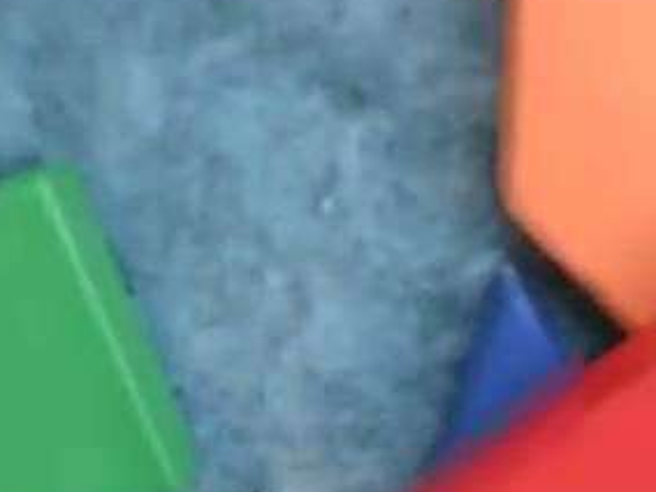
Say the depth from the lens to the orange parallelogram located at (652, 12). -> 9.2 cm
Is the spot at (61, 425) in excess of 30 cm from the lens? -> no
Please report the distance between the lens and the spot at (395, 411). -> 11.3 cm
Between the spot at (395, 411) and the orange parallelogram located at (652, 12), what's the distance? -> 4.8 cm
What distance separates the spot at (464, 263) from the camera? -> 10.8 cm
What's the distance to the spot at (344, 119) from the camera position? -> 10.4 cm
